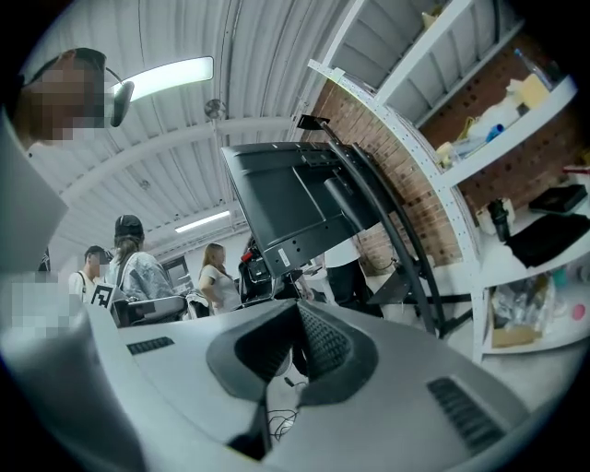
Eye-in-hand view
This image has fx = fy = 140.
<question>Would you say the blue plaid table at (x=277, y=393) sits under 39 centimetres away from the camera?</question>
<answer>No blue plaid table in view</answer>
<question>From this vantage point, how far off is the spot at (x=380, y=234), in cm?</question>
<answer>136.4</answer>
